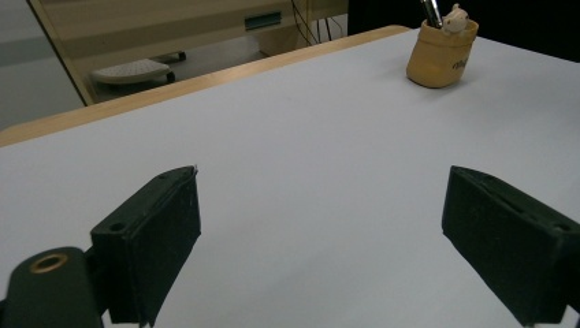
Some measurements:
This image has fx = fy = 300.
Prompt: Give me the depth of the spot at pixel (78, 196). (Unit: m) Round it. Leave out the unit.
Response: 0.28

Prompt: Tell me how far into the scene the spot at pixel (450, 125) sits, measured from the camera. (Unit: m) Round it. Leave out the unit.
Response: 0.36

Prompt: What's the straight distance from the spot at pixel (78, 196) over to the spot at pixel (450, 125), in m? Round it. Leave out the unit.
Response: 0.41

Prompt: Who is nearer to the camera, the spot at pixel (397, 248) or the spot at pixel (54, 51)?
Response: spot at pixel (397, 248)

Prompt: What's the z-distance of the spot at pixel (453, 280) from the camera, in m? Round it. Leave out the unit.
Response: 0.21

